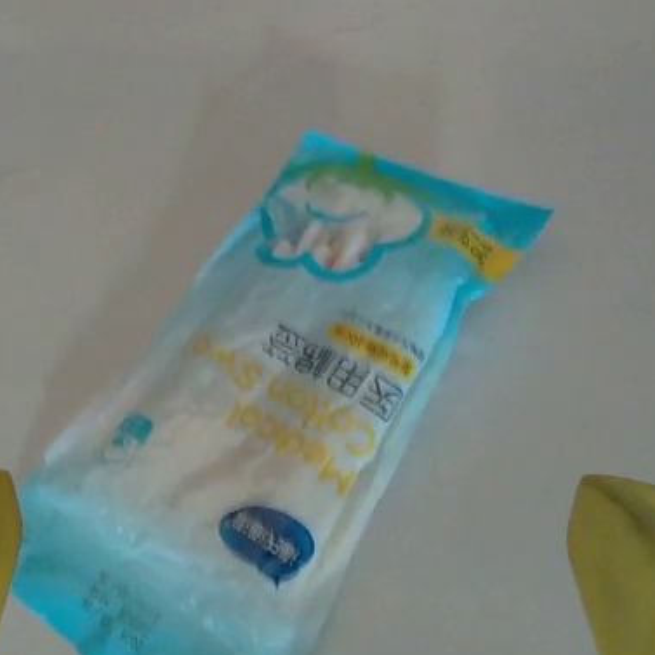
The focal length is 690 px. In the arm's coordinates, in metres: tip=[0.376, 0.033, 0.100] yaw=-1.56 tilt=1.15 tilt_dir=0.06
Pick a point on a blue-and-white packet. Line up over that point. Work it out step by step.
Blue-and-white packet: pixel (308, 402)
Going straight down, the gripper lands at: (332, 638)
Offset right in the image ≈ -0.004 m
Offset up in the image ≈ 0.056 m
Image right, in the arm's axes = (cos(yaw), sin(yaw)) = (cos(-1.56), sin(-1.56)) = (0.011, -1.000)
Image up, in the arm's axes = (-sin(yaw), cos(yaw)) = (1.000, 0.011)
Move = offset right × image right + offset up × image up = -0.004 × (0.011, -1.000) + 0.056 × (1.000, 0.011) = (0.056, 0.005) m
Target = tip + move = (0.376, 0.033) + (0.056, 0.005) = (0.432, 0.038) m
Length of the move = √(0.056² + 0.005²) = 0.056 m
Lined up before the move (within 0.02 m)? 0.056 ≥ 0.02, so no
